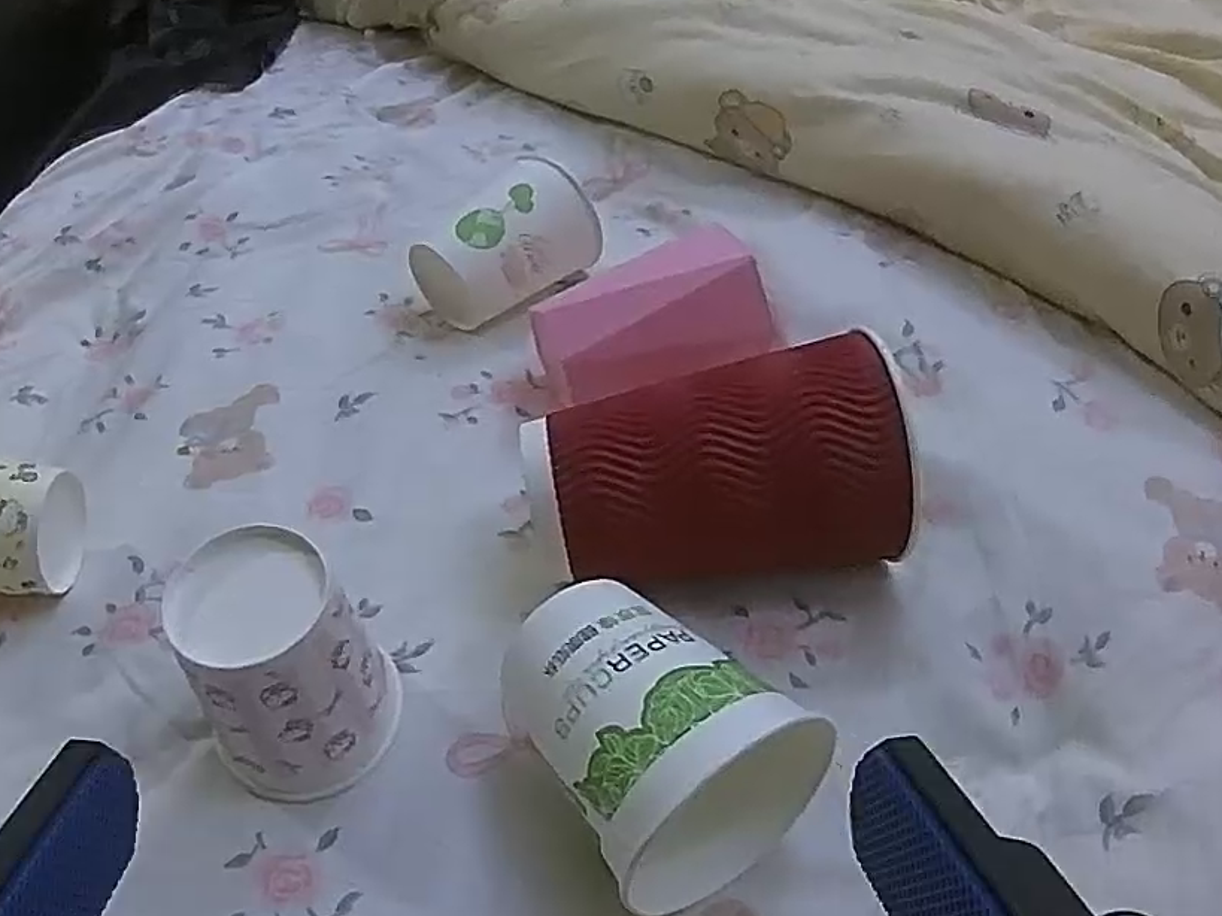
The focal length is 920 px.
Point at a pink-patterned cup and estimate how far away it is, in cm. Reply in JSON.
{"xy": [285, 681], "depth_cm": 25.1}
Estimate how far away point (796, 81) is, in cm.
46.6
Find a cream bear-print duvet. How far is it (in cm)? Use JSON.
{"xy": [1203, 99], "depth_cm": 41.0}
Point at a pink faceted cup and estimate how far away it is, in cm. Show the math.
Location: (651, 322)
Edge pixels: (536, 348), (762, 282)
Span in the image = √((762 − 536)² + (348 − 282)²) = 235 px
Actual span ≈ 10.2 cm
Depth = focal length × actual span / span in the image = 920 × 10.2 / 235 = 39.9 cm
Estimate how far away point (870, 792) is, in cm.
10.6
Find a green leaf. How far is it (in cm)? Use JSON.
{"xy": [509, 240], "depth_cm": 43.2}
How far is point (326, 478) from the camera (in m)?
0.39
